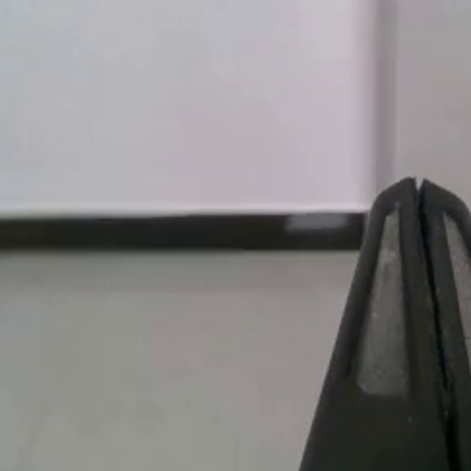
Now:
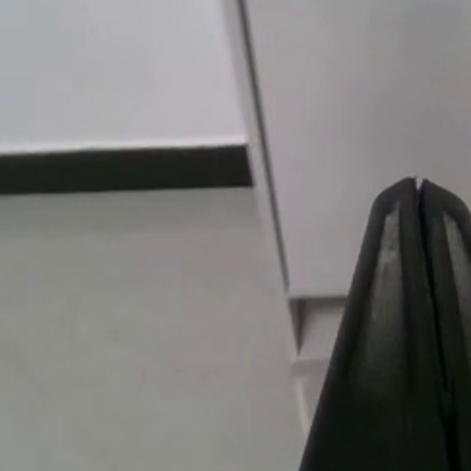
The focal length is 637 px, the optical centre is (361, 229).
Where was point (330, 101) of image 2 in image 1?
[447, 134]
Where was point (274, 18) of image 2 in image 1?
[418, 70]
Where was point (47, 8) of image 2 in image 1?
[202, 93]
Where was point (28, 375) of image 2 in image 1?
[156, 388]
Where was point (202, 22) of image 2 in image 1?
[318, 105]
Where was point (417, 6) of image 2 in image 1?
out of view
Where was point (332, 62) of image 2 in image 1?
[452, 104]
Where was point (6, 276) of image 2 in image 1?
[136, 310]
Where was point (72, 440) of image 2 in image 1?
[195, 441]
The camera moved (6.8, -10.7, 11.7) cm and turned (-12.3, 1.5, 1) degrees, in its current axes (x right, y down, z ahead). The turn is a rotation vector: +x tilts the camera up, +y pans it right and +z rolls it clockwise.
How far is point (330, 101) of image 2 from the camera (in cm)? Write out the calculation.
Same point in image 1: (447, 134)
Lens distortion: small
With the camera's turn undone = (447, 134) rotated by (12.3, -1.5, -1) degrees = (431, -14)
Shift in y = -14 - 101 = -115 px
Pixels from centre = -14 - 229 = -243 px
Depth = (focal length · move down - pixels from centre · move ahead) / shift = (637 · (-10.7) - (-243) · 11.7) / (-115) = (-6815.9 - (-2843.1)) / (-115) = -3972.8 / (-115) = 34.5 cm
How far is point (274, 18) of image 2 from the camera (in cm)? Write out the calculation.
Same point in image 1: (418, 70)
Lens distortion: small
With the camera's turn undone = (418, 70) rotated by (12.3, -1.5, -1) degrees = (401, -86)
Shift in x = 401 - 274 = 127 px
Pixels from centre = 401 - 361 = 40 px
Depth = (focal length · move right - pixels from centre · move ahead) / shift = (637 · 6.8 - 40 · 11.7) / 127 = (4331.6 - 468) / 127 = 3863.6 / 127 = 30.4 cm
